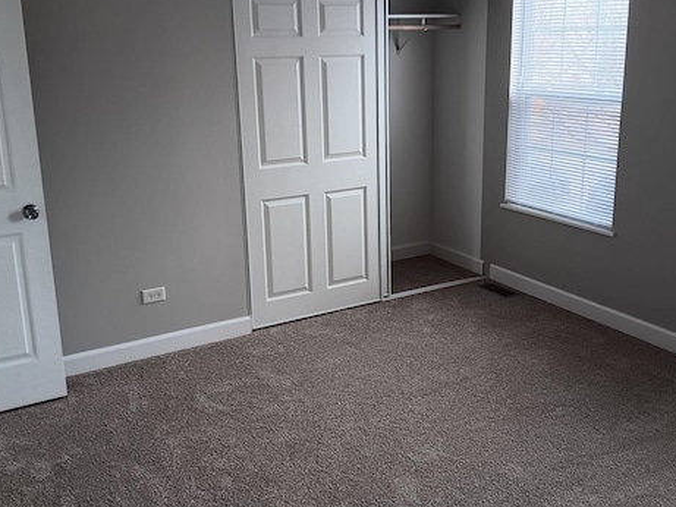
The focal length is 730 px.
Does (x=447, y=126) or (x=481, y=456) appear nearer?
(x=481, y=456)

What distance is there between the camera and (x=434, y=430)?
3205 mm

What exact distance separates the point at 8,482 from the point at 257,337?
1600 millimetres

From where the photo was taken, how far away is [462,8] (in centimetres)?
495

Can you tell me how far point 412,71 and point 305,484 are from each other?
3.39 metres

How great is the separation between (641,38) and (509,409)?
206 cm

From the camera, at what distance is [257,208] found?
418 cm

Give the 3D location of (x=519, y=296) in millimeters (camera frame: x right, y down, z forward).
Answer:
(1196, 283, 4770)

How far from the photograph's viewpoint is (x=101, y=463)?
3.04 meters

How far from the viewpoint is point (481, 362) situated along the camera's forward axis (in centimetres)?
383

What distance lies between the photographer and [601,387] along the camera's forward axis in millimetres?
3527

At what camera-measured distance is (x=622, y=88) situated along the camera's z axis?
3.92m

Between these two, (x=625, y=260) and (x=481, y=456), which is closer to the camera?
(x=481, y=456)

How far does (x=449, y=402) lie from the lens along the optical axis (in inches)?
135

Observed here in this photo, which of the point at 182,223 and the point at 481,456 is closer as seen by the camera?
the point at 481,456

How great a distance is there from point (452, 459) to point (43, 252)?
205cm

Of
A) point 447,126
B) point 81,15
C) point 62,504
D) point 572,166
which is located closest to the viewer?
point 62,504

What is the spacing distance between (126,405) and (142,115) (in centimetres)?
144

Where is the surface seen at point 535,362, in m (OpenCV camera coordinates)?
(1.04, 0.57, 3.81)

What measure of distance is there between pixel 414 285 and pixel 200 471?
2.42m

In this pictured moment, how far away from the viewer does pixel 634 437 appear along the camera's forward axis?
10.2 ft

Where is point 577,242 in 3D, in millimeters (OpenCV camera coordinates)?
(1456, -67, 4396)

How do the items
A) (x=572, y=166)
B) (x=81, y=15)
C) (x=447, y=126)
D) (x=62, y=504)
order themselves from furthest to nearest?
(x=447, y=126), (x=572, y=166), (x=81, y=15), (x=62, y=504)
